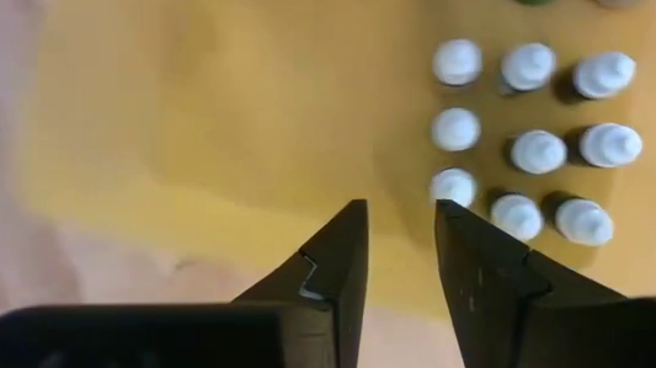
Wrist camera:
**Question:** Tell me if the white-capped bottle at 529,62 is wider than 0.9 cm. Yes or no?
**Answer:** Yes.

